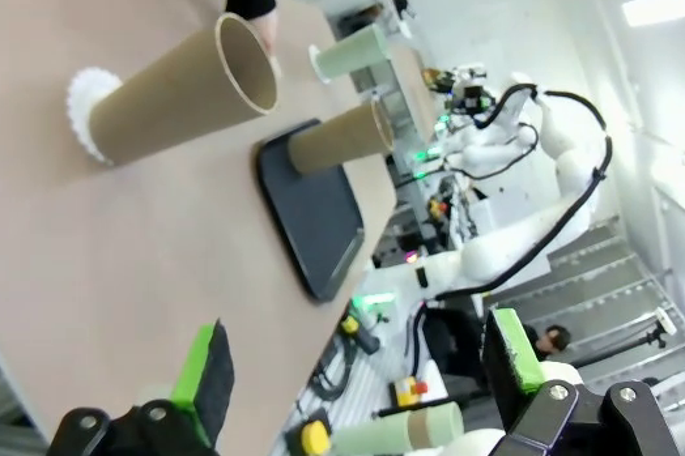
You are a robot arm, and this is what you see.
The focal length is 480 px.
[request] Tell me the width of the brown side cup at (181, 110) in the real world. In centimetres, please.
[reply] about 7.4 centimetres
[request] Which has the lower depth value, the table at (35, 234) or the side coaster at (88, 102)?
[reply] the table
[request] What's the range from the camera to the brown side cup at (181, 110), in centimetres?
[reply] about 35.5 centimetres
